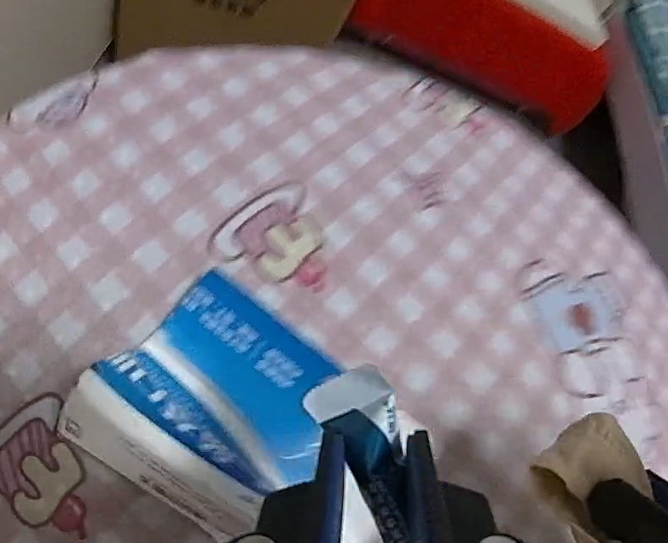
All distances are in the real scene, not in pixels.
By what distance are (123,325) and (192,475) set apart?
0.224 feet

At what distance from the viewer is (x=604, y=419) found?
0.163m

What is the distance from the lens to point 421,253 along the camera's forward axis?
0.263 meters

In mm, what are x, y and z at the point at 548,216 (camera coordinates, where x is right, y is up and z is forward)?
(134, 36, 310)

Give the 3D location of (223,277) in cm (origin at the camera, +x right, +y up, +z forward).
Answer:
(-4.7, -0.2, 22.0)

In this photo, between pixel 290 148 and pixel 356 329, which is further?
pixel 290 148

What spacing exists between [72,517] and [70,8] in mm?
869

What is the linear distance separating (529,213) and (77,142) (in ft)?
0.836

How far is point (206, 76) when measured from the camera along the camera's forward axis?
26.5 centimetres

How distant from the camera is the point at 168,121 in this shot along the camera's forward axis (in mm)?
245

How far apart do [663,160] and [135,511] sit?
1.256 metres

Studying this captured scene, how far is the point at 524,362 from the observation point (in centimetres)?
25.7

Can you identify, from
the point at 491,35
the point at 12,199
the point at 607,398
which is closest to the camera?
the point at 12,199

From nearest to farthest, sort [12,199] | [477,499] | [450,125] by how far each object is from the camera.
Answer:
[477,499], [12,199], [450,125]

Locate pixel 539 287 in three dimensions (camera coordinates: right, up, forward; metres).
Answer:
(0.116, -0.008, 0.283)

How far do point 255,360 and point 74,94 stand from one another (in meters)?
0.165

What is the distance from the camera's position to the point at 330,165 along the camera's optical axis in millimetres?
267

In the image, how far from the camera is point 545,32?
46.34 inches

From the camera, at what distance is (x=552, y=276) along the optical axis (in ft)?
0.949

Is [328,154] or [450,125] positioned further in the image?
[450,125]

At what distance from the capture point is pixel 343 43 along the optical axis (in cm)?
134.5

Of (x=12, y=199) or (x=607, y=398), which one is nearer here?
(x=12, y=199)

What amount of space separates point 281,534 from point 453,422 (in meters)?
0.163
